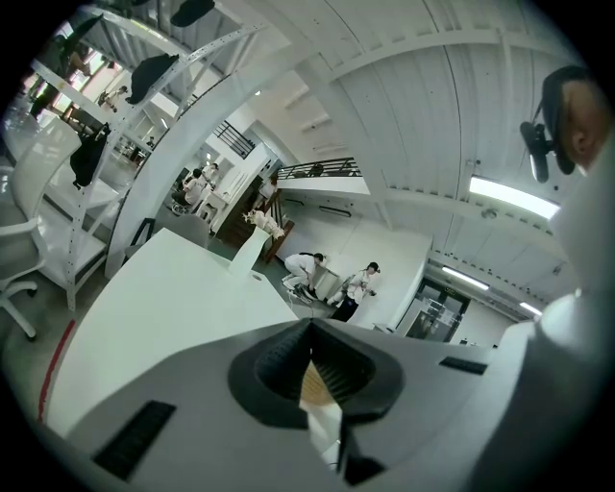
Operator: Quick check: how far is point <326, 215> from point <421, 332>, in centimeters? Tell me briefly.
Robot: Straight-line distance, point <326, 215> to point <421, 332>: 476.8 centimeters.
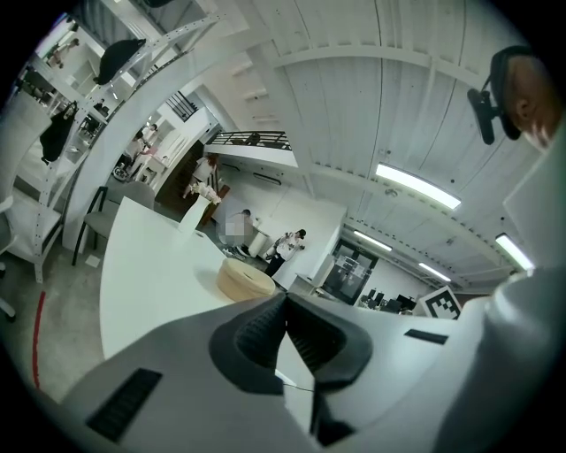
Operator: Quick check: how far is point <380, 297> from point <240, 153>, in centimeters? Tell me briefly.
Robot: Straight-line distance, point <380, 297> to point <240, 153>: 566.3 centimeters.
